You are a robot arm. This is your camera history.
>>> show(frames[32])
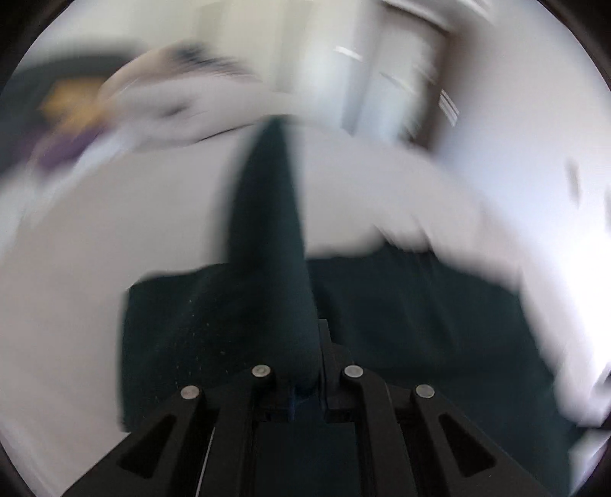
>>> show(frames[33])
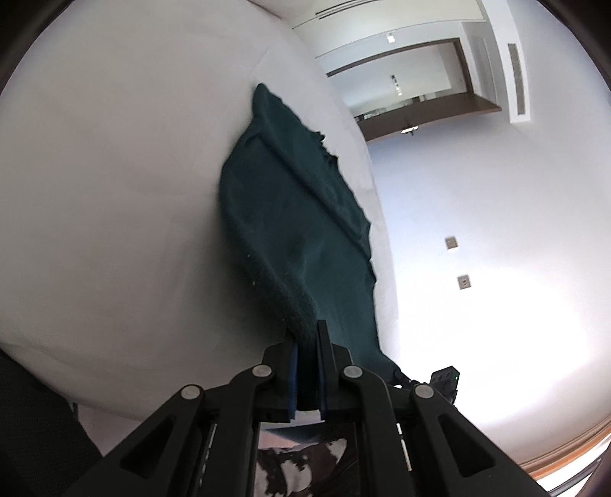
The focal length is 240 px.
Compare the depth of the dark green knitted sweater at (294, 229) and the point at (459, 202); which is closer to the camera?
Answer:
dark green knitted sweater at (294, 229)
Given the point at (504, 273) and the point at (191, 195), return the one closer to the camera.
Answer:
point at (191, 195)
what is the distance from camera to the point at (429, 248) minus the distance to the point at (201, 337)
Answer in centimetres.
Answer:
145
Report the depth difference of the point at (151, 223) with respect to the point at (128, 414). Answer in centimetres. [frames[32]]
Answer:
22
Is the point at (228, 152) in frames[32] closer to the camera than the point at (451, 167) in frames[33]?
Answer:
yes
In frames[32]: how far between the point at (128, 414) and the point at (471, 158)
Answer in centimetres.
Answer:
225
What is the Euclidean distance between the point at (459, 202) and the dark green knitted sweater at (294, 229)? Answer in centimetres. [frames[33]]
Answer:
187
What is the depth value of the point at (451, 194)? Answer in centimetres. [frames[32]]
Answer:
68
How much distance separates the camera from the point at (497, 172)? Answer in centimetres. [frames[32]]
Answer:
121
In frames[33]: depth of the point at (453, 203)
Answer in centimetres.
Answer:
161
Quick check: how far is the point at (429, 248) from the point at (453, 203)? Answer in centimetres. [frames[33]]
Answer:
46
